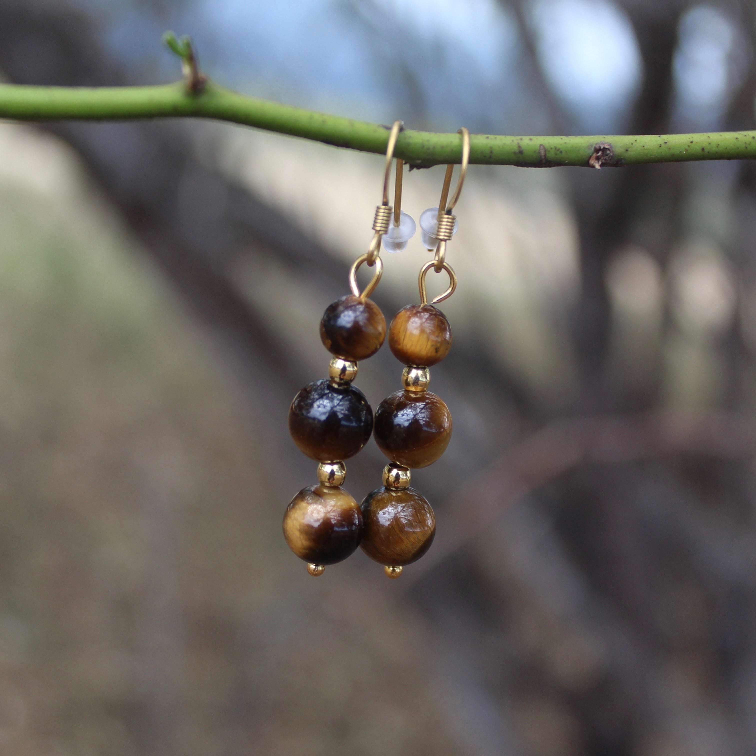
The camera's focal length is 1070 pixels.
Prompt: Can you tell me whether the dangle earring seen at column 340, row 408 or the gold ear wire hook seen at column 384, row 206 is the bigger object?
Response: The dangle earring.

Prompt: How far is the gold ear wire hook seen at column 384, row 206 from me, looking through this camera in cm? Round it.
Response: Approximately 10 cm.

